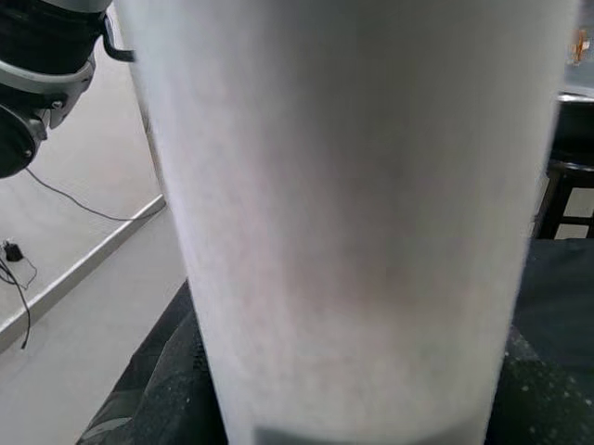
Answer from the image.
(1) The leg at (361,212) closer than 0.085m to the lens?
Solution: Yep.
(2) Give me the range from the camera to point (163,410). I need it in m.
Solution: 0.059m.
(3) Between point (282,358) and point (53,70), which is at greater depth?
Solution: Point (53,70).
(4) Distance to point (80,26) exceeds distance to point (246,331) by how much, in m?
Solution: 0.174m.
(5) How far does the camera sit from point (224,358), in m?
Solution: 0.058m.
